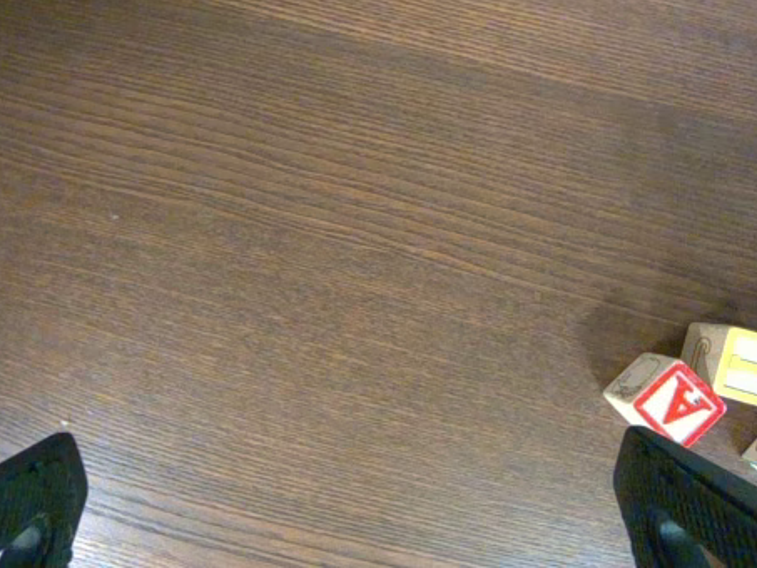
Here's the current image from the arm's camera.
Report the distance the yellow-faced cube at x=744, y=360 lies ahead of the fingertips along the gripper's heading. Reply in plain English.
Looks like 0.119m.

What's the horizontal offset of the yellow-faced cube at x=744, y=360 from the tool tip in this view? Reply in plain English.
Probably 0.167m right.

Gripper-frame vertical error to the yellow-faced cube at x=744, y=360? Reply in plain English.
Go 0.064m down.

